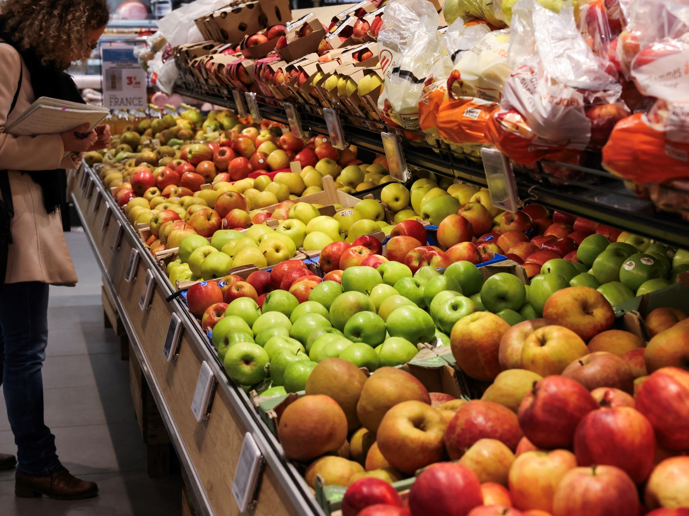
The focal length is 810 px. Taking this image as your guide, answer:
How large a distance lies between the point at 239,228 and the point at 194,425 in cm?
123

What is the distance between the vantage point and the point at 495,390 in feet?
4.47

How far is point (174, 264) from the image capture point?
111 inches

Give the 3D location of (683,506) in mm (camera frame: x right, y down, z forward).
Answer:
(417, 306, 993)

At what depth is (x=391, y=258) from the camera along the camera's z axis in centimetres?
241

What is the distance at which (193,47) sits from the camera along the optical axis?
4.81 meters

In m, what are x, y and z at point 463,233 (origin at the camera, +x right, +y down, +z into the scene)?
(0.36, -0.08, 2.46)

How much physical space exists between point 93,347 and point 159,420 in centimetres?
168

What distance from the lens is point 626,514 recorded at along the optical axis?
3.23 feet

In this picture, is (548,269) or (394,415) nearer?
(394,415)

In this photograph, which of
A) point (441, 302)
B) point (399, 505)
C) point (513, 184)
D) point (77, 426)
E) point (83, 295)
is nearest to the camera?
point (399, 505)

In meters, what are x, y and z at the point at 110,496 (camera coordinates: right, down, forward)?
(-0.92, 0.94, 3.19)

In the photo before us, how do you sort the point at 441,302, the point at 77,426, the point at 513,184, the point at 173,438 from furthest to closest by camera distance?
the point at 77,426, the point at 173,438, the point at 441,302, the point at 513,184

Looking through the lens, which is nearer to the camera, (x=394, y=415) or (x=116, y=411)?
(x=394, y=415)

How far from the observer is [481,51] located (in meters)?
1.73

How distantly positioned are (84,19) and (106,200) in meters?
1.67

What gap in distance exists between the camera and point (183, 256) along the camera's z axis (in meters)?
2.82

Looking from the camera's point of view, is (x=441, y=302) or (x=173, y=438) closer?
(x=441, y=302)

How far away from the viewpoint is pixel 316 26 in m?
3.46

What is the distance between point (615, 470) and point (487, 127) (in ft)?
2.37

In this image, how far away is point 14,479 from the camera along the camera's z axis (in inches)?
130

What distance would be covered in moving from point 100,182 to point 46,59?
205 centimetres

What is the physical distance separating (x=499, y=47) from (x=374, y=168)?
5.75ft
